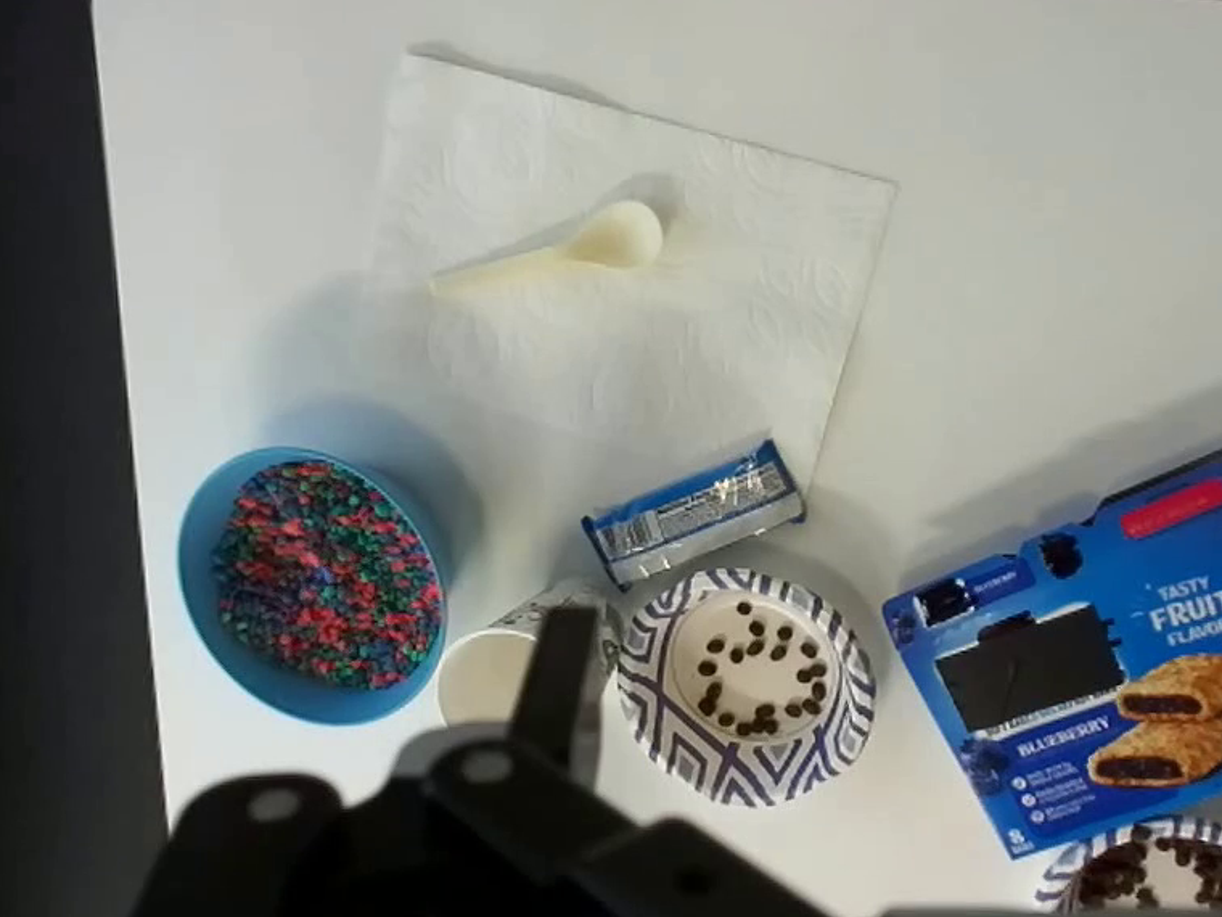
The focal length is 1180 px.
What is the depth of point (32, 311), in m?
1.401
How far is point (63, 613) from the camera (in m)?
1.528
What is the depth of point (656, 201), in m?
0.635
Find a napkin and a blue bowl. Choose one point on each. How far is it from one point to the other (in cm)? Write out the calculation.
Napkin: pixel (780, 327), depth ≈ 63.8 cm
Blue bowl: pixel (209, 592), depth ≈ 73.9 cm
Offset across the image ≈ 38.0 cm
Depth offset = 73.9 - 63.8 = 10.1 cm
Distance = √(offset across the image² + depth offset²) = √(38.0² + 10.1²) = 39.3 cm
